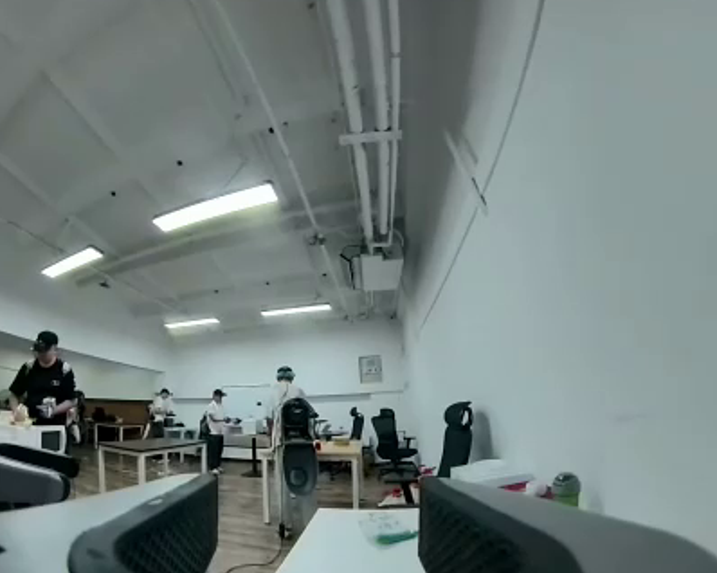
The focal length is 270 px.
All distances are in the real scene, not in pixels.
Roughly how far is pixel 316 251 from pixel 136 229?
2.824 meters

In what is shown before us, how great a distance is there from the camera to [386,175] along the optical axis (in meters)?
2.139

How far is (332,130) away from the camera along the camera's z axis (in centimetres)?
274.2

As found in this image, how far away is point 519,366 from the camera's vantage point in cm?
118.3

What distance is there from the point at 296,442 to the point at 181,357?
18.318ft

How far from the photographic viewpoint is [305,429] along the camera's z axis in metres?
2.151

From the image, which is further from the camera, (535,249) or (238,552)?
(238,552)

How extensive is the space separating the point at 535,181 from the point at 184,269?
16.252ft

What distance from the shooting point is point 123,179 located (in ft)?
8.520

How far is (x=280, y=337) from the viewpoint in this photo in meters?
5.958

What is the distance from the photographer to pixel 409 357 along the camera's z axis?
4.955 m

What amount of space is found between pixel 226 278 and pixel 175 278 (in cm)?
100.7

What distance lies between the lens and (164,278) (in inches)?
173.36

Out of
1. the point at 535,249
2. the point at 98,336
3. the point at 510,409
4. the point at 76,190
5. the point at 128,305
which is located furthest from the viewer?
the point at 128,305

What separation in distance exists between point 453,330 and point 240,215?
9.781 ft

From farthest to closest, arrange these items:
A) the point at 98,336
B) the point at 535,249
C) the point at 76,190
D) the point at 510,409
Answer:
1. the point at 98,336
2. the point at 76,190
3. the point at 510,409
4. the point at 535,249

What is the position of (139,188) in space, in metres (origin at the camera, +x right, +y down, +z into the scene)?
(-2.676, -1.397, 2.782)

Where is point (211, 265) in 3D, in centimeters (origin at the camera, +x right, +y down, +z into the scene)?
(-249.5, -43.6, 429.8)

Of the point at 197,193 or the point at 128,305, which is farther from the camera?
the point at 128,305

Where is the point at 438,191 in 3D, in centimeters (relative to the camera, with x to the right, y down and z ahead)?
(70.3, -83.1, 239.8)

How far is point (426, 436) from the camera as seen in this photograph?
3529 millimetres

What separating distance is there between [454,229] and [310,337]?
4.609m

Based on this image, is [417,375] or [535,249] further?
[417,375]
